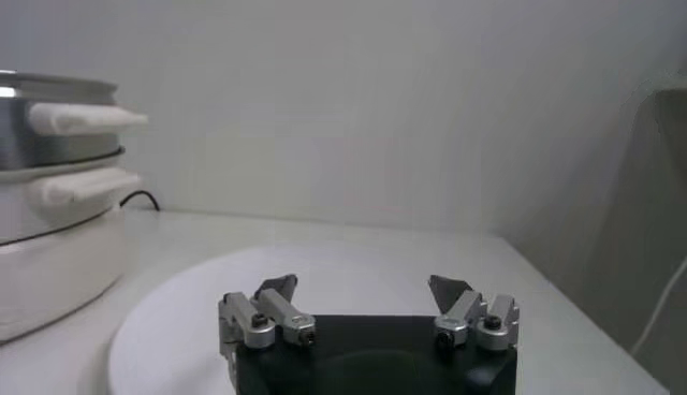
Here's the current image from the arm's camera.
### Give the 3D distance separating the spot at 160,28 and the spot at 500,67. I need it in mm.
575 millimetres

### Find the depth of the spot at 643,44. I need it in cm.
54.9 centimetres

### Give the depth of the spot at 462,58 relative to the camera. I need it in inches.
22.5 inches

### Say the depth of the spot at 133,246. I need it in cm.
50.8 centimetres

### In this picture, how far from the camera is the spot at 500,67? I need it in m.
0.570 metres

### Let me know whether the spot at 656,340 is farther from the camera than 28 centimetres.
yep

